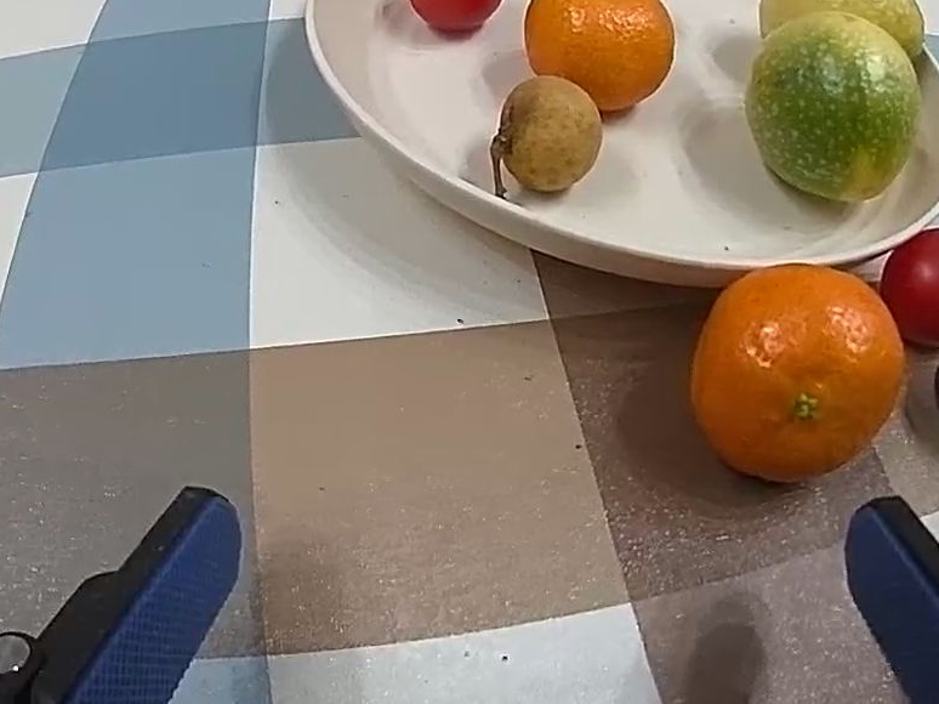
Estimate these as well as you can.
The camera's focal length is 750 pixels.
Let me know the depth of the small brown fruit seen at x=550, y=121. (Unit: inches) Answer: Close to 6.7 in.
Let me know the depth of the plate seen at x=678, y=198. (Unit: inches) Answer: Close to 7.5 in.
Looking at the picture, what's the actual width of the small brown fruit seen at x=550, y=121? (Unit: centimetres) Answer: Close to 2.5 cm.
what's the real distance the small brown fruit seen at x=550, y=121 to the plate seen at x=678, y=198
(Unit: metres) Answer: Straight line: 0.043 m.
